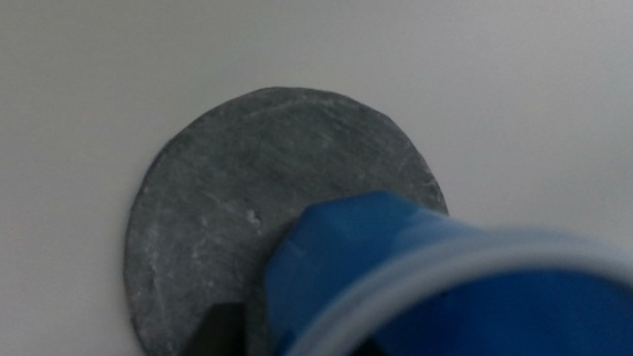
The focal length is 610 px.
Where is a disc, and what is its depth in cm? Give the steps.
Location: (243, 186)
Edges: (131, 323), (384, 114)
Apparent span = √((384 − 131)² + (323 − 114)²) = 328 px
True span ≈ 9.2 cm
Depth = focal length × true span ÷ apparent span = 610 × 9.2 ÷ 328 = 17.1 cm
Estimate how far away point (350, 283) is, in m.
0.167
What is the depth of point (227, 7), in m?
0.169
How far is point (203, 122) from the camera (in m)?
0.171
